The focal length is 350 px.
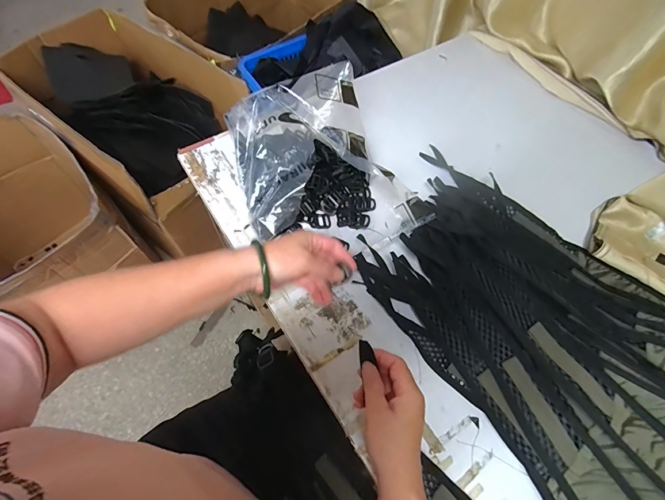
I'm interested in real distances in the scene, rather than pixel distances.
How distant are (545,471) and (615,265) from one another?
0.329 m

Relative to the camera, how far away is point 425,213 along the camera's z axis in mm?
516

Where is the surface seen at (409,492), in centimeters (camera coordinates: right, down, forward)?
(7.1, 22.3, 32.5)

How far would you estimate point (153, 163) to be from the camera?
40.41 inches

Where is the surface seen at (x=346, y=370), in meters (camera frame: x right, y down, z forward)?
(0.019, 0.164, 0.483)

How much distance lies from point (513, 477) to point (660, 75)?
30.14 inches

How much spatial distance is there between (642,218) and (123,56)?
1448 mm

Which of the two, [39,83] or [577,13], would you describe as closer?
[577,13]

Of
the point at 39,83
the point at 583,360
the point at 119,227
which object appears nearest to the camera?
the point at 583,360

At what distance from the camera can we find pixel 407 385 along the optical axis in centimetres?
37.2

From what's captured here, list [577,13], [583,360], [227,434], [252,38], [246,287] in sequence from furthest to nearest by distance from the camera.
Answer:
1. [252,38]
2. [577,13]
3. [227,434]
4. [583,360]
5. [246,287]

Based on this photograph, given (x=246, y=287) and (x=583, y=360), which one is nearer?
(x=246, y=287)

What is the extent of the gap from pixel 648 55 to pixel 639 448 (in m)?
0.648

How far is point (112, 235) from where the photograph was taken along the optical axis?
0.898 m

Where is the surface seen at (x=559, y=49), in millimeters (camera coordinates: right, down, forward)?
(508, -448, 789)

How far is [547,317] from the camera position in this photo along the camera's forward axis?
0.474 meters

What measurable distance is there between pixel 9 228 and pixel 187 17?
0.943m

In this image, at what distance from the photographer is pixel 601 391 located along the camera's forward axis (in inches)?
16.62

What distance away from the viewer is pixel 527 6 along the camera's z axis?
0.794 m

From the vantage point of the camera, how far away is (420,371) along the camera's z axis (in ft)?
1.585

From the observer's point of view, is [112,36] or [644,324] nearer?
[644,324]

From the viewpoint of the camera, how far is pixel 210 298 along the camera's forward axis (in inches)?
15.08

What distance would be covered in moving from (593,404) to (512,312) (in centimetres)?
13.1
